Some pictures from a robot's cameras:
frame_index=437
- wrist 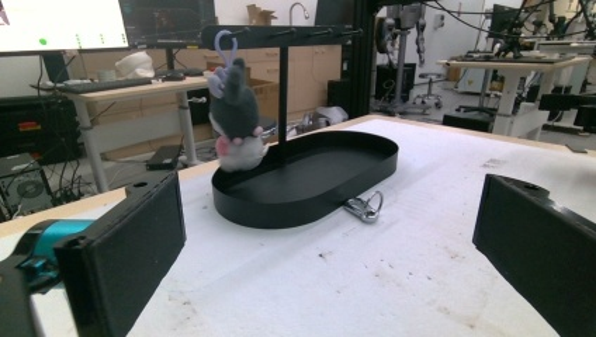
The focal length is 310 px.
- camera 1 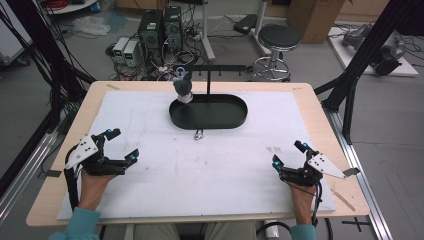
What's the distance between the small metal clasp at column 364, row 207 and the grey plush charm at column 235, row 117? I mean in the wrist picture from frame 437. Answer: 0.17 m
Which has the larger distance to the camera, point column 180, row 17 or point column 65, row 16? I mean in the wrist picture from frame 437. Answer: Point column 180, row 17
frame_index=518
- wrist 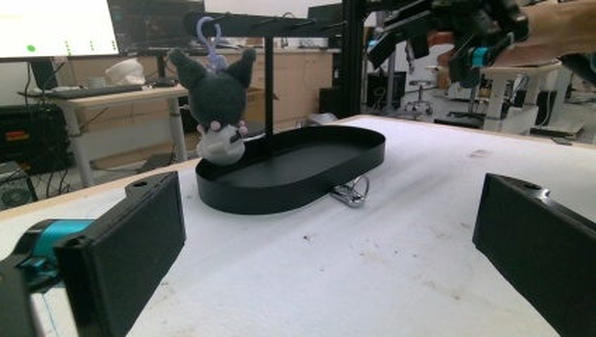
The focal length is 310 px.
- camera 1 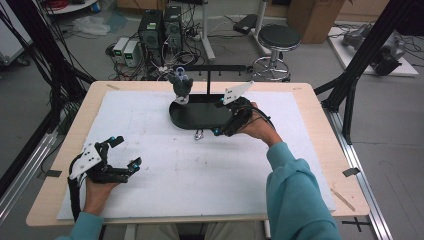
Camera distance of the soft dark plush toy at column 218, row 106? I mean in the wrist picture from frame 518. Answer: 0.33 m
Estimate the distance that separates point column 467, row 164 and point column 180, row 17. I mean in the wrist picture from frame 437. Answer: 1.80 m
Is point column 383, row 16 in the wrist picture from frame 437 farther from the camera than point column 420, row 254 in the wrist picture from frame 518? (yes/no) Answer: Yes
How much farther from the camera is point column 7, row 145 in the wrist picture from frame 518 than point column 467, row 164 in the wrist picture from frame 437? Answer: 1.55 m
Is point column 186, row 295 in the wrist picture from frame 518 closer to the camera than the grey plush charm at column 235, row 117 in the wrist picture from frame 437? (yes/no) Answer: Yes
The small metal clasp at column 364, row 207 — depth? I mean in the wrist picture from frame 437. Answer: 0.34 m
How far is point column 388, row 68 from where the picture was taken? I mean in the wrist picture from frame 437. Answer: 3.62 m
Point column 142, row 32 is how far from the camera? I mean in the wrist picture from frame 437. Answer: 1.64 m
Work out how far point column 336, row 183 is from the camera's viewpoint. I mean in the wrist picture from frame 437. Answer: 0.41 m
